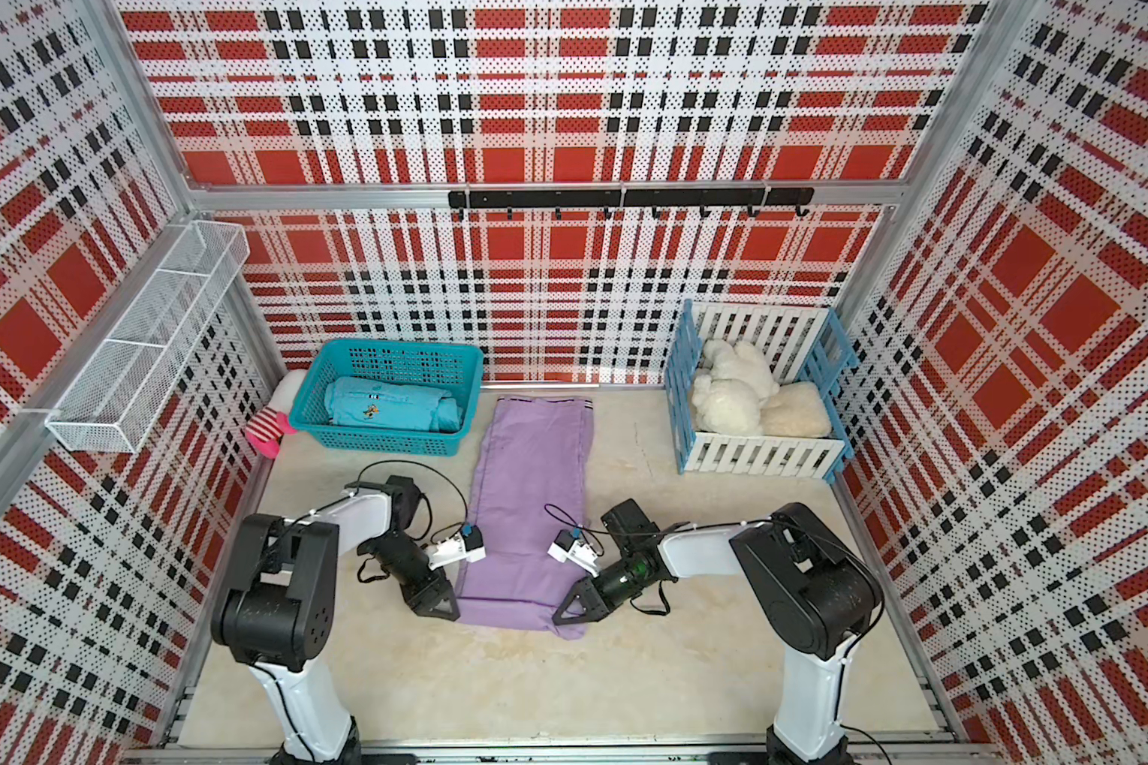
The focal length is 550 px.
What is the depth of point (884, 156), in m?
0.886
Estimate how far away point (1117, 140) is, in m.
0.616
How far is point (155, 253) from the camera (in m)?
0.827
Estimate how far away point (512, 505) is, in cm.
102.8
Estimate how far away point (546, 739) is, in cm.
80.3
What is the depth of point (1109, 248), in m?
0.625
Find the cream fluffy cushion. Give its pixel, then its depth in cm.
(797, 412), 106.8 cm
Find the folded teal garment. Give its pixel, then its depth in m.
(348, 402), 1.106 m
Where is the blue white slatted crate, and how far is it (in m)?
(751, 387), 1.040 m
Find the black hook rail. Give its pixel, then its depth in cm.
(754, 200), 90.2 cm
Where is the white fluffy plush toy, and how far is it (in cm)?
(728, 399), 98.1 cm
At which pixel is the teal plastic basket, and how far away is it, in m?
(354, 399), 1.102 m
